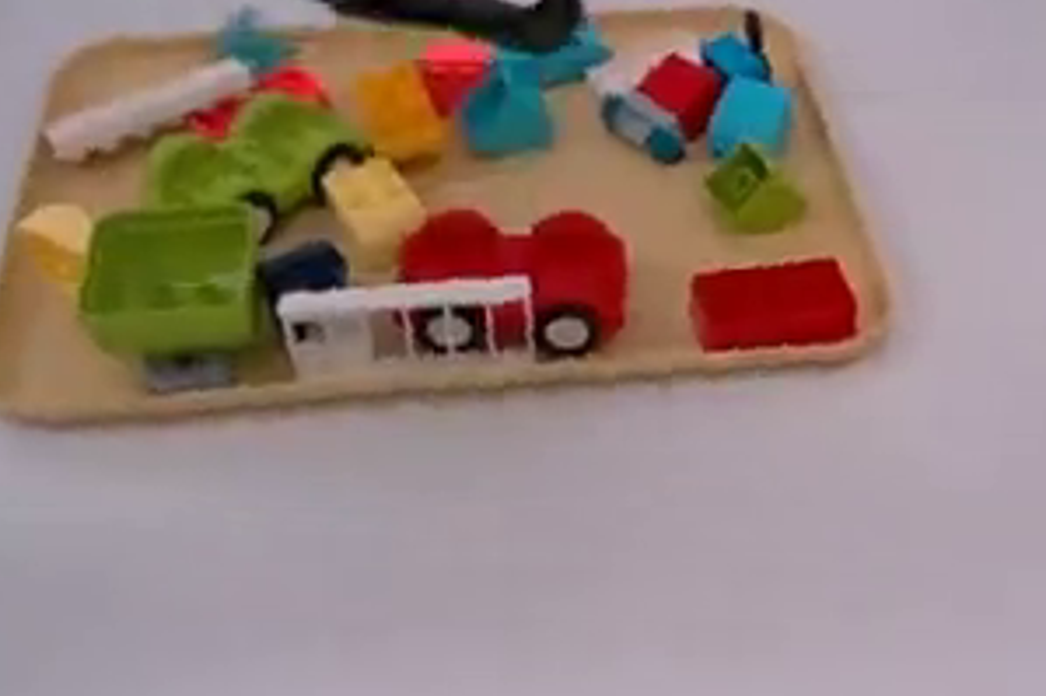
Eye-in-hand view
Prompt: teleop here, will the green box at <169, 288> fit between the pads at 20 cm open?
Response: Yes.

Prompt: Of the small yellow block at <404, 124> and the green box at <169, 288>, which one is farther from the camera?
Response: The small yellow block.

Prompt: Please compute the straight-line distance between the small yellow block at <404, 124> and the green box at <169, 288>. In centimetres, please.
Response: 14.5 cm.

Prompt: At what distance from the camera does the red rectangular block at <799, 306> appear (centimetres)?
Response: 56.9 cm.

